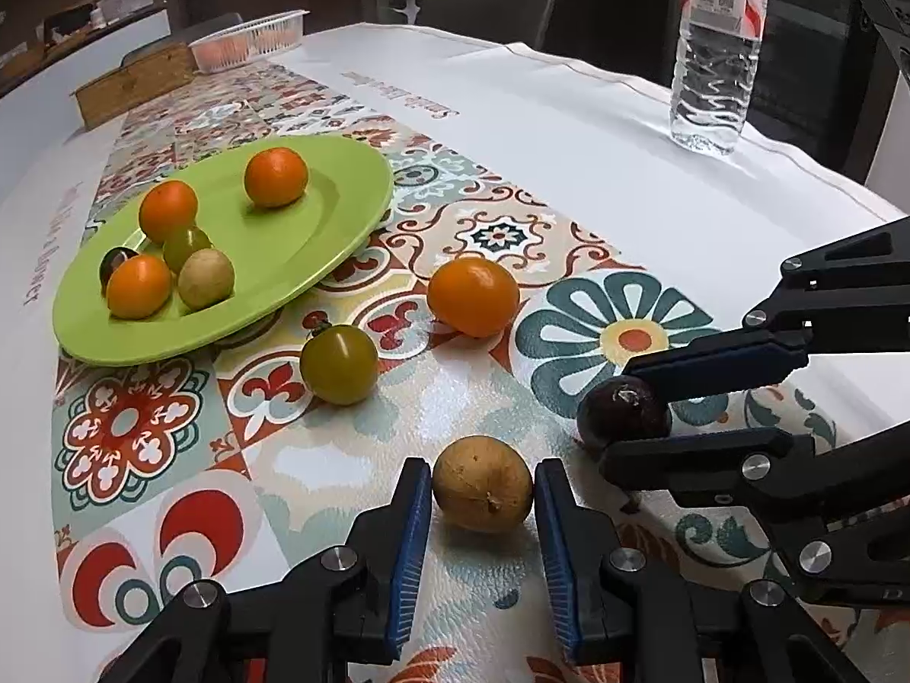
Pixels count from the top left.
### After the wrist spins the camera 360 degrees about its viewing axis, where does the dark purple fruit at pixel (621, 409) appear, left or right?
right

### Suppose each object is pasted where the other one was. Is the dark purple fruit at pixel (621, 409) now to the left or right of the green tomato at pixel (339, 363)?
left

